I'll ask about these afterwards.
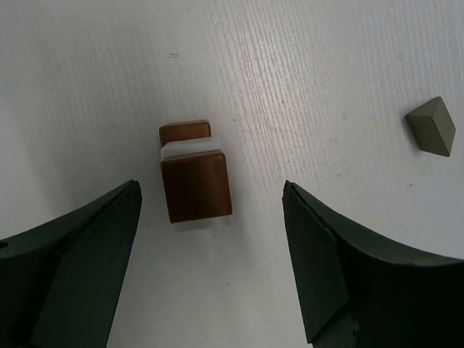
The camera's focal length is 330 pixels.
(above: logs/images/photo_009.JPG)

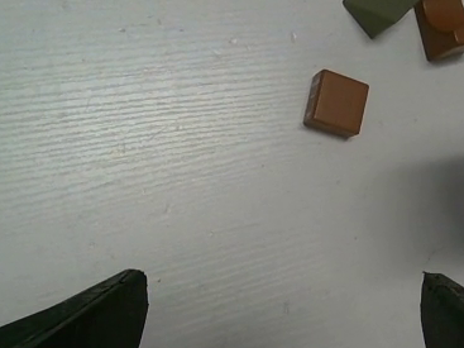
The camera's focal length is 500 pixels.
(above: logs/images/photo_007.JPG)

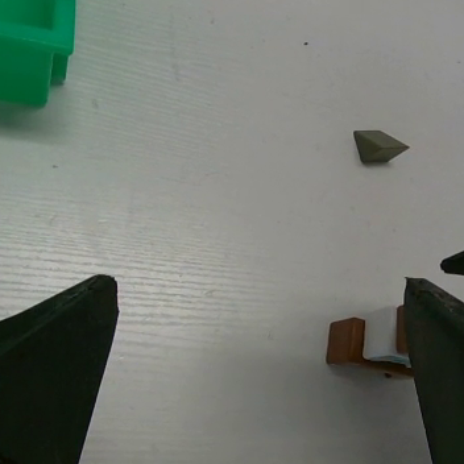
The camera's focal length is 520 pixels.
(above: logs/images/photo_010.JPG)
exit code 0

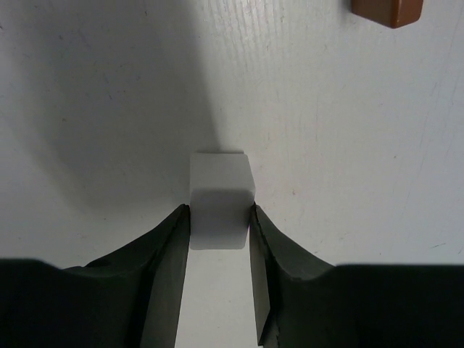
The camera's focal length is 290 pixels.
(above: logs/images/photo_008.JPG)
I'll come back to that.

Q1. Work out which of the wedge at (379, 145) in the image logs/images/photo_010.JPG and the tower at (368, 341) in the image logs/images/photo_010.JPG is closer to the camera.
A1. the tower

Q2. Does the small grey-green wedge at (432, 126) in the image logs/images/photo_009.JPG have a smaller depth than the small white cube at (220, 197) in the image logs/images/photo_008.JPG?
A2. no

